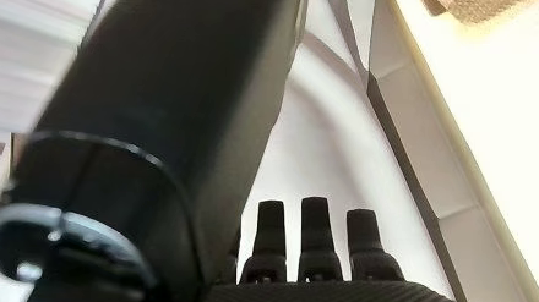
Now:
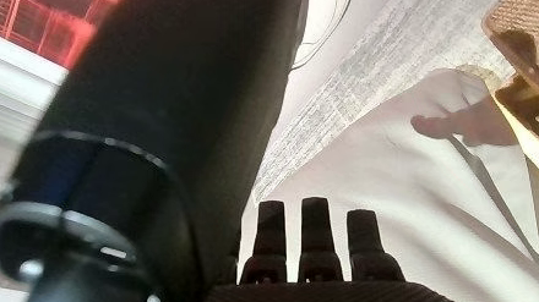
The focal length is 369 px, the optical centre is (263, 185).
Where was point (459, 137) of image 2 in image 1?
out of view
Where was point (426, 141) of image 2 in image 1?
out of view
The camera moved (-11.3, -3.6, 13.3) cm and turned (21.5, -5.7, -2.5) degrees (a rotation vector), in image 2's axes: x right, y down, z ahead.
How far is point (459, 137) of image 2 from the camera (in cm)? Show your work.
Same point in image 1: out of view, so can't triangulate
Estimated depth ~ 55.4 cm
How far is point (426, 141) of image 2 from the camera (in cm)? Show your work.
Same point in image 1: out of view, so can't triangulate
Estimated depth ~ 55.2 cm
